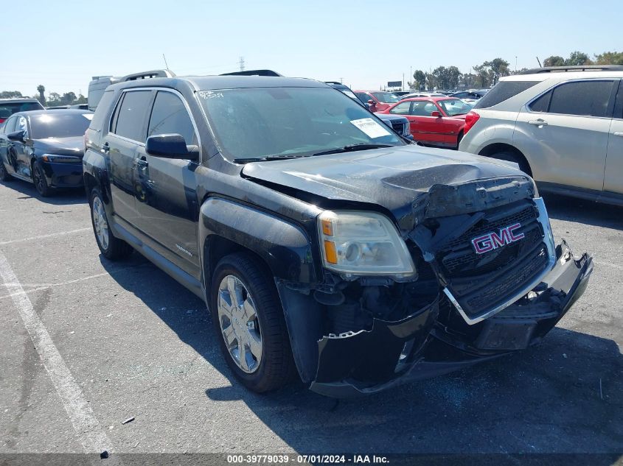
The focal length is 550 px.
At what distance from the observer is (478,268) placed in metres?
2.89

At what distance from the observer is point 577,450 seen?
269 centimetres

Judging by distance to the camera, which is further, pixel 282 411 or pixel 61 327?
pixel 61 327

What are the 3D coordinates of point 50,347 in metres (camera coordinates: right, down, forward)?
(-1.93, 0.85, 4.06)

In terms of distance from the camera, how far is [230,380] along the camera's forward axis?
349 centimetres

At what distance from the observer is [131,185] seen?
468 cm

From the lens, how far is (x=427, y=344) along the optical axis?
2764 millimetres

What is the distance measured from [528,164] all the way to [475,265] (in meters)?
5.06

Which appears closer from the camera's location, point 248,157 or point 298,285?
point 298,285

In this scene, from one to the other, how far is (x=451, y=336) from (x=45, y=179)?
9.14 m

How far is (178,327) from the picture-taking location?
14.1ft

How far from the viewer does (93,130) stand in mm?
5957

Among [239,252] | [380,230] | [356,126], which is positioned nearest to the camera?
[380,230]

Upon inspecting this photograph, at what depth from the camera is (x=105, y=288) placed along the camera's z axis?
5258 mm

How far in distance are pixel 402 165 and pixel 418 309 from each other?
3.40 ft

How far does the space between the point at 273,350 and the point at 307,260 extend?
1.92ft

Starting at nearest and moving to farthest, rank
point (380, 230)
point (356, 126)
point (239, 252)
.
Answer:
point (380, 230), point (239, 252), point (356, 126)

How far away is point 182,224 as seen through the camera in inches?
152

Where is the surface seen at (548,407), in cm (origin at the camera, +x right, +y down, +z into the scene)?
(131, 97, 304)

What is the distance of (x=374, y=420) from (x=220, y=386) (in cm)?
101

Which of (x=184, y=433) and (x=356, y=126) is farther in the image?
(x=356, y=126)

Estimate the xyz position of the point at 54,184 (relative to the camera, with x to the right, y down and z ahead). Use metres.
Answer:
(-4.61, -0.87, 9.88)

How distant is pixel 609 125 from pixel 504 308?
468 cm
